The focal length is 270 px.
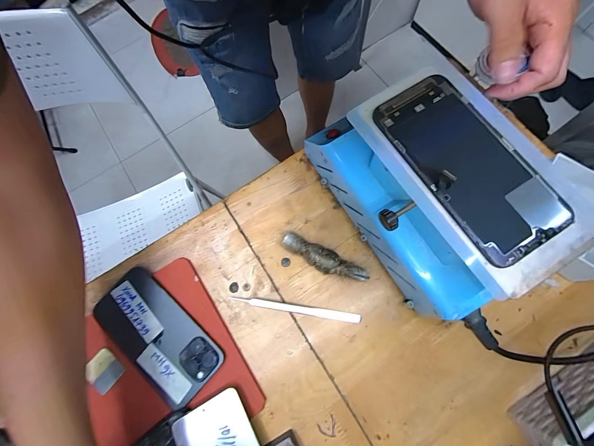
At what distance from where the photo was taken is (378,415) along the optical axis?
0.945ft

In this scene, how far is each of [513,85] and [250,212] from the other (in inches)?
11.85

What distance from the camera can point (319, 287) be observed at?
32.8 centimetres

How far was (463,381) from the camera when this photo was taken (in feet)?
0.954

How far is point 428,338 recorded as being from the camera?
0.304 m

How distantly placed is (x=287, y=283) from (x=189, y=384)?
0.151 metres

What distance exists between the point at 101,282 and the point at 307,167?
11.95 inches

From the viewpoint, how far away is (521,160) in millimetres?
211

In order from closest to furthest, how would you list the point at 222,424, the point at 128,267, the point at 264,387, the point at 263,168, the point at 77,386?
the point at 77,386, the point at 222,424, the point at 264,387, the point at 128,267, the point at 263,168

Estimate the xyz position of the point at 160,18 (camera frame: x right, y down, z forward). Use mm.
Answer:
(-666, -996, 1306)

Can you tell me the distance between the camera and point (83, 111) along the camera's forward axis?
1.139m

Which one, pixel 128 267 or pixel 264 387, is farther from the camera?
pixel 128 267

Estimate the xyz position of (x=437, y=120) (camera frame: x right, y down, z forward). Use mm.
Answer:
(118, -86, 225)

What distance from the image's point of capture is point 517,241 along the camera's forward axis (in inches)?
7.74

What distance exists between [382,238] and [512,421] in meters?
0.232

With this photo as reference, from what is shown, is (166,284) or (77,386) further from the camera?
(166,284)

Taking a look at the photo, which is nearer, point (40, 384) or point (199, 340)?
point (40, 384)

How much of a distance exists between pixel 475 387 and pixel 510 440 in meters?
0.053

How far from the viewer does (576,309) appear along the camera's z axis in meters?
0.304

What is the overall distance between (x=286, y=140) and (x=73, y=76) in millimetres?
599

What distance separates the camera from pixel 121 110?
4.170 ft

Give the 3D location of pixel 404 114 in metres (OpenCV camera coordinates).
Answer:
(0.091, -0.092, 0.227)

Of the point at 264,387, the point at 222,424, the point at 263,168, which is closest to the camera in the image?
the point at 222,424
